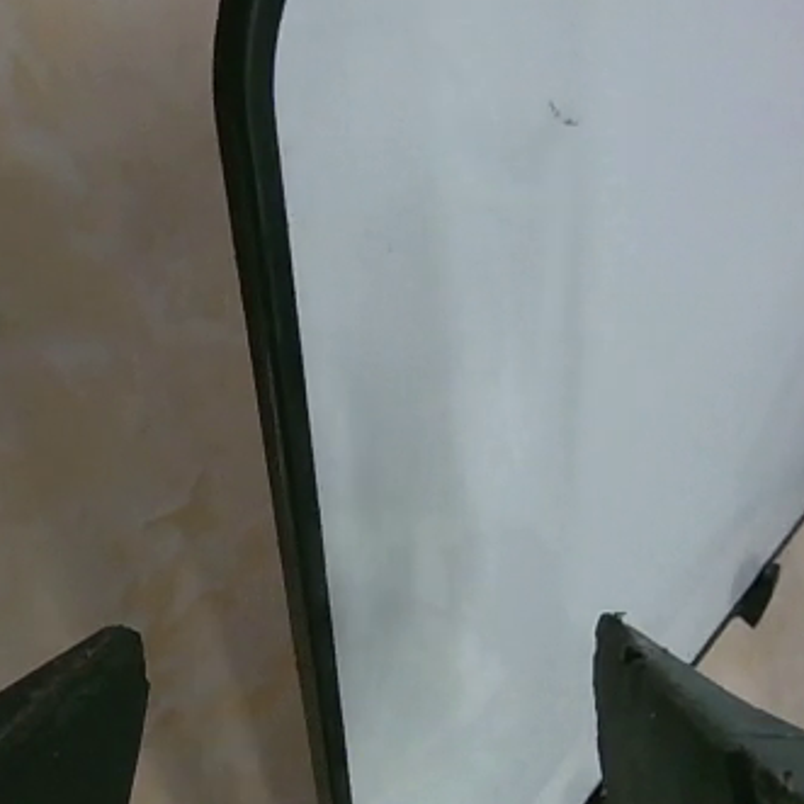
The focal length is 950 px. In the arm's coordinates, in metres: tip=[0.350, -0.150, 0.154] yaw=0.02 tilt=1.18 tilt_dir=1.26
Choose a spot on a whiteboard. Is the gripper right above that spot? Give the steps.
Whiteboard: at (584, 202)
Spot straight below the gripper: (312, 652)
Error right in the image ~ 0.043 m
Error up in the image ~ 0.085 m
Image right, in the arm's axes = (cos(yaw), sin(yaw)) = (cos(0.02), sin(0.02)) = (1.000, 0.020)
Image up, in the arm's axes = (-sin(yaw), cos(yaw)) = (-0.020, 1.000)
Move = error right * image right + error up * image up = 0.043 * (1.000, 0.020) + 0.085 * (-0.020, 1.000) = (0.041, 0.086) m
Target = tip + move = (0.350, -0.150) + (0.041, 0.086) = (0.391, -0.064) m
Distance to move = sqrt(0.041**2 + 0.086**2) = 0.095 m
Lined up (within 0.02 m)? 0.095 >= 0.02, so no
